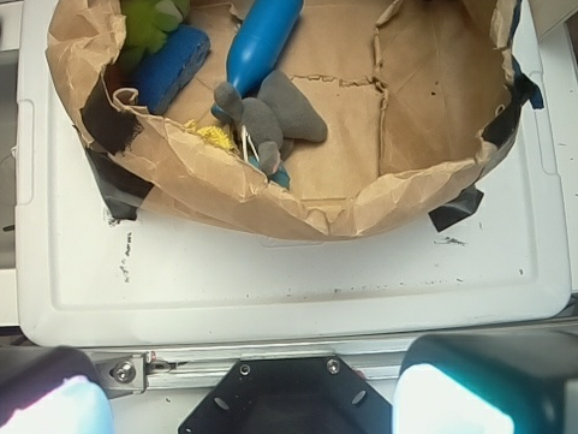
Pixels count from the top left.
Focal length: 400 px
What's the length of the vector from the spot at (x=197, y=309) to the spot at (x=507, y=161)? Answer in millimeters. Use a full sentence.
The 3D distance between the spot at (x=197, y=309) and the spot at (x=507, y=161) comes to 253 mm.

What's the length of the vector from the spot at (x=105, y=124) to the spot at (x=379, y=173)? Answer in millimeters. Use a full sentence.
The 3D distance between the spot at (x=105, y=124) and the spot at (x=379, y=173) comes to 194 mm.

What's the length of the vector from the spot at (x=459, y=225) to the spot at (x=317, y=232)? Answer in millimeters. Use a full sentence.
The 3D distance between the spot at (x=459, y=225) and the spot at (x=317, y=232) comes to 178 mm.

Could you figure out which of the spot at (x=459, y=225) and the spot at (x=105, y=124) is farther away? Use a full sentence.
Of the two, the spot at (x=459, y=225) and the spot at (x=105, y=124), the farther is the spot at (x=459, y=225).

